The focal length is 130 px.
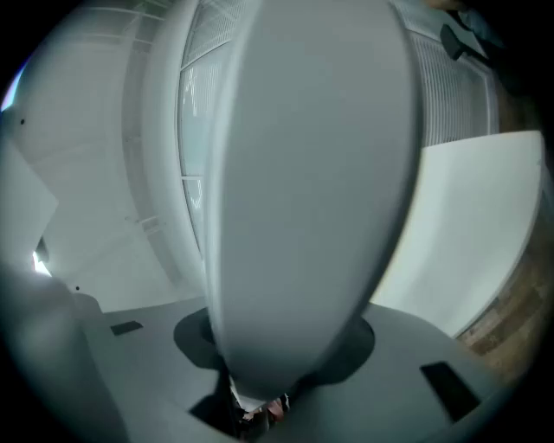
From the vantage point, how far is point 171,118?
25.3 centimetres

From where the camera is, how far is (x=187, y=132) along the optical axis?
10.56 inches

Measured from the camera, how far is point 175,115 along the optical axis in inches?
9.84
